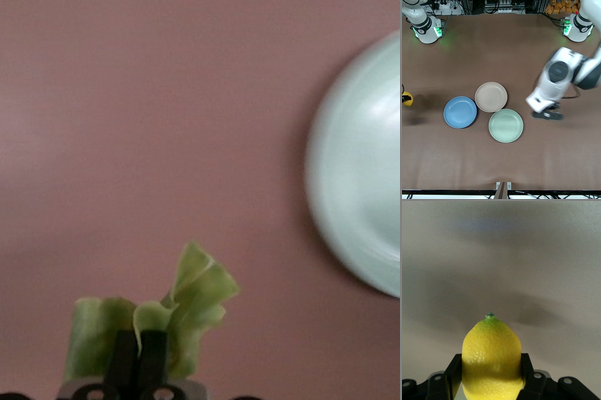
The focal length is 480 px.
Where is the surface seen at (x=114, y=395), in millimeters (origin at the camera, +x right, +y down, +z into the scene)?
(-22, 50, 120)

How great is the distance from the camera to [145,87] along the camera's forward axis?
0.35m

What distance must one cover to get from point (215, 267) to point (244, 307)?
0.21 meters

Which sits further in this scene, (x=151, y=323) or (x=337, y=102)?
(x=337, y=102)

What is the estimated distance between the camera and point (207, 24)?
1.123ft

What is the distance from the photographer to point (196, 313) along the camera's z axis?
0.541 feet

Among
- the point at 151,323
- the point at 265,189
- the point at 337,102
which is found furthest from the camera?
the point at 265,189

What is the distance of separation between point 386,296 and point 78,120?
269mm

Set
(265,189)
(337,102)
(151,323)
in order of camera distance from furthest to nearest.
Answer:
(265,189) → (337,102) → (151,323)

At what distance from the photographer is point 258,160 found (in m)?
0.36

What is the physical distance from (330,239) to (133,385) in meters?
0.24

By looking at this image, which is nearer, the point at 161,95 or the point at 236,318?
the point at 161,95

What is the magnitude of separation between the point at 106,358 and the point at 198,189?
0.703ft

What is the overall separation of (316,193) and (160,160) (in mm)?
116

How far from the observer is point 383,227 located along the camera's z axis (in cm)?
35.6

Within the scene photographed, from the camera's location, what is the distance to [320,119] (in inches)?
13.85

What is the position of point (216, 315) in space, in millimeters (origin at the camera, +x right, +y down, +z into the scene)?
(6, 41, 168)

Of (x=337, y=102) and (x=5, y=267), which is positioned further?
(x=5, y=267)

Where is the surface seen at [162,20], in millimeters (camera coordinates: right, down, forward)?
(-27, -131, 342)

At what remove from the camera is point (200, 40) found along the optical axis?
344 millimetres

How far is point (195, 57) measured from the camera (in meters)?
0.34

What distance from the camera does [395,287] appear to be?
0.35m

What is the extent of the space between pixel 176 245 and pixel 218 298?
0.20 metres
